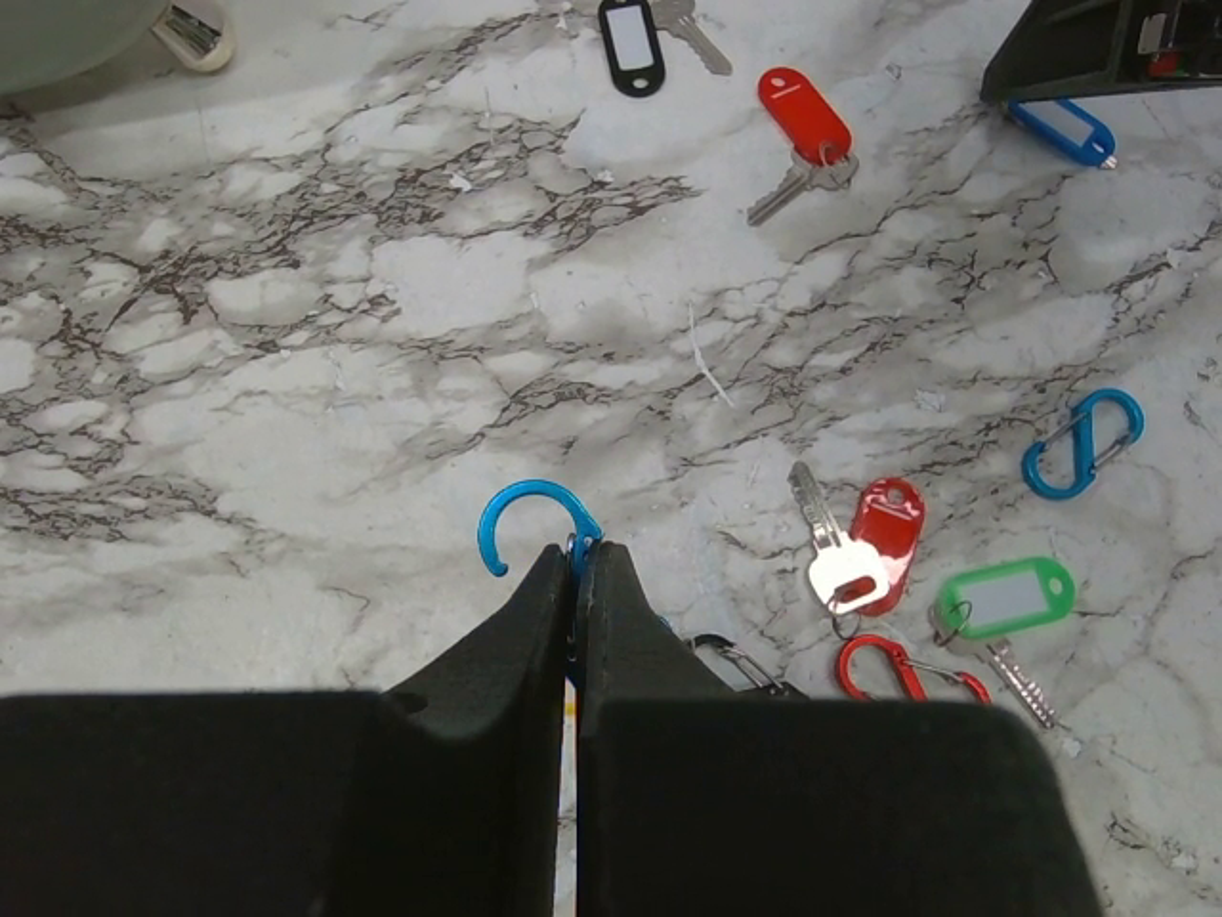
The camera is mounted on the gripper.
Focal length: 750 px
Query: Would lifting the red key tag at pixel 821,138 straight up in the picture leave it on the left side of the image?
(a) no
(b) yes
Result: a
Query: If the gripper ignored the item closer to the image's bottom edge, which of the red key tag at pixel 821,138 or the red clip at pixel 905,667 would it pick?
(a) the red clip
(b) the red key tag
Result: b
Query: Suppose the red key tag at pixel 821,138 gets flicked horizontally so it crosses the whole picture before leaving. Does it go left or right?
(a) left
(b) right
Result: a
